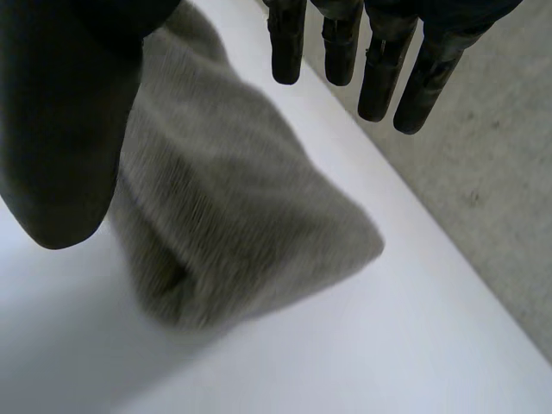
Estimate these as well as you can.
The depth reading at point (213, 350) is 257 mm.
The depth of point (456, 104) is 567 mm.
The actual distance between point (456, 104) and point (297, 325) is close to 476 mm.
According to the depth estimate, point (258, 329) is 286 mm from the camera.
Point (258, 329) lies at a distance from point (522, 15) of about 587 mm.
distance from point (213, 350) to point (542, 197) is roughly 534 mm
